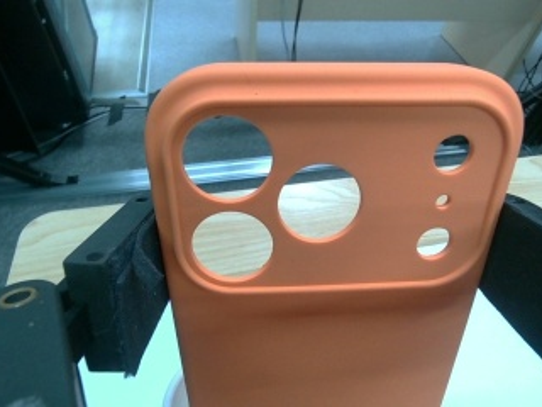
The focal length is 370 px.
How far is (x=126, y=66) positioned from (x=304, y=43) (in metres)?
0.867

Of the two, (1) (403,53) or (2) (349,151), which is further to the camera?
(1) (403,53)

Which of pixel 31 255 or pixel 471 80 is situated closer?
pixel 471 80

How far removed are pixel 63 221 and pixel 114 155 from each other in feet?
3.365

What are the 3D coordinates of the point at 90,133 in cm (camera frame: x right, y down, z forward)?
(-64.1, -25.1, 132.9)

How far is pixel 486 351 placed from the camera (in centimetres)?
25.1

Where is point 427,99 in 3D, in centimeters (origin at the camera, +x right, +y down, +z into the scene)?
(3.0, -2.0, 6.8)

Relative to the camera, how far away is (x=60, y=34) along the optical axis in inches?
45.01

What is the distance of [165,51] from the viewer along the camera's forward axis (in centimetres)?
168.8

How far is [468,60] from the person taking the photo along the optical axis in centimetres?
177.6

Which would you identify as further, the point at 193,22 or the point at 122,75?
the point at 193,22

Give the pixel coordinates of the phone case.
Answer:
(332, 255)

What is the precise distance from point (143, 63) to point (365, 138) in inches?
69.19

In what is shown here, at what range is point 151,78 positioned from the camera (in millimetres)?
1546

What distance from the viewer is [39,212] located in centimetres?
108.8

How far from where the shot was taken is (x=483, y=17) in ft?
4.464

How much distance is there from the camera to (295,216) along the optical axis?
0.339 meters

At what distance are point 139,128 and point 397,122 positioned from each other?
141.0 centimetres
